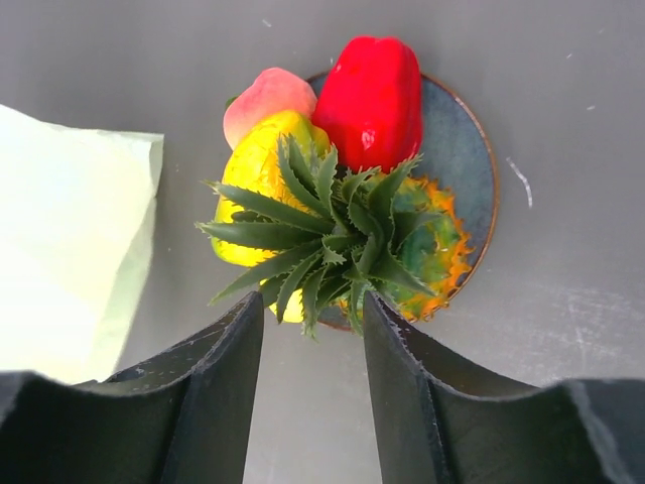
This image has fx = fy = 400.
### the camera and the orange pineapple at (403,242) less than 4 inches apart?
no

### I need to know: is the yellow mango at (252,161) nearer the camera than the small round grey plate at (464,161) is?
yes

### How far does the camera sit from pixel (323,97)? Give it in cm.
Depth: 26.9 centimetres.

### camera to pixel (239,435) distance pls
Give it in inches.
Roughly 4.0 inches.

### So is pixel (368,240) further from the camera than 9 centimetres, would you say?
yes

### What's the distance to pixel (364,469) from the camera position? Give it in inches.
The depth is 13.7 inches.

